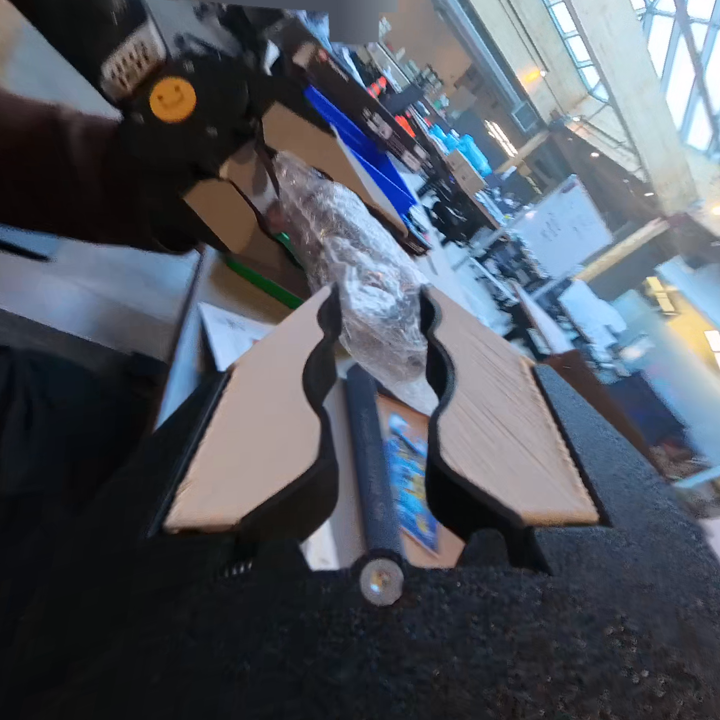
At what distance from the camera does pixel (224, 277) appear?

55.9 cm.

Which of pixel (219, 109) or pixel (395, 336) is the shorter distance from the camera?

Pixel (395, 336).

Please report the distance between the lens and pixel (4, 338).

99.2 cm.

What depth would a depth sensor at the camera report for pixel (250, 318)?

54.7 cm.

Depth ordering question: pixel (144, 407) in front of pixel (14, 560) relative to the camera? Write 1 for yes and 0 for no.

0

